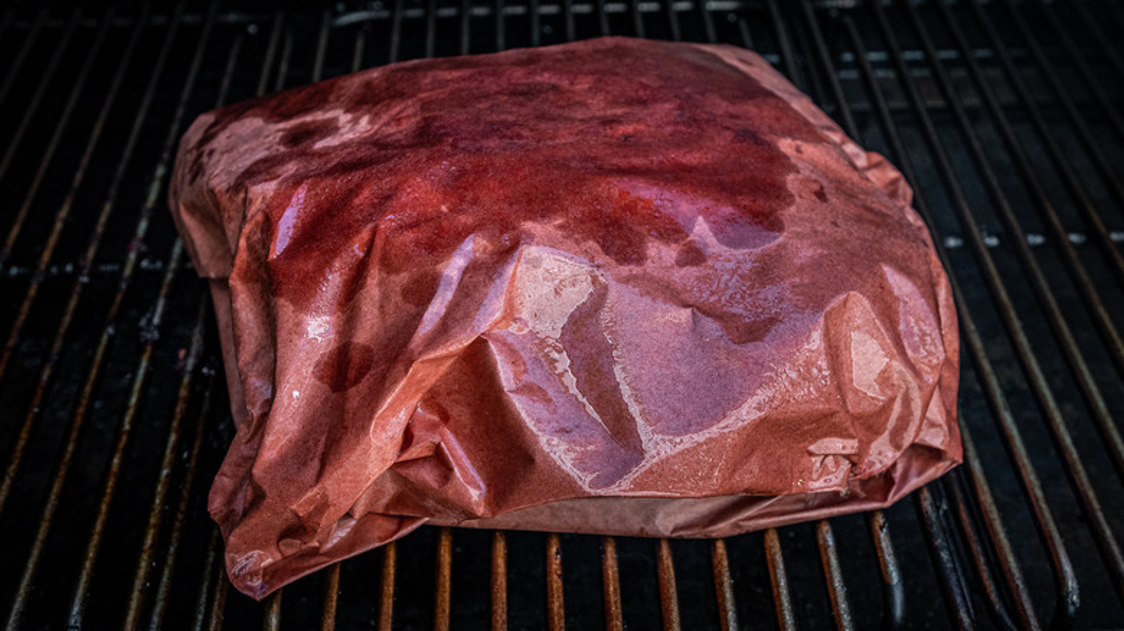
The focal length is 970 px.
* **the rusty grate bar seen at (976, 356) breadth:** 7 mm
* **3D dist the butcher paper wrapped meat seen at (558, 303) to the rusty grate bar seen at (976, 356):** 264 mm
